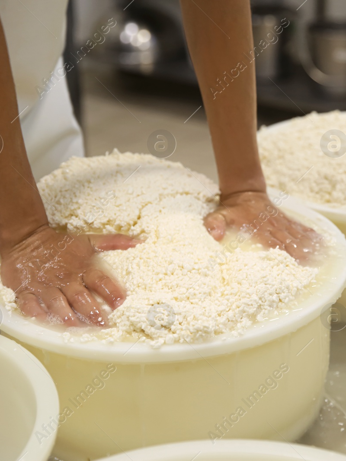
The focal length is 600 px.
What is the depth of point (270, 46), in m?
2.617
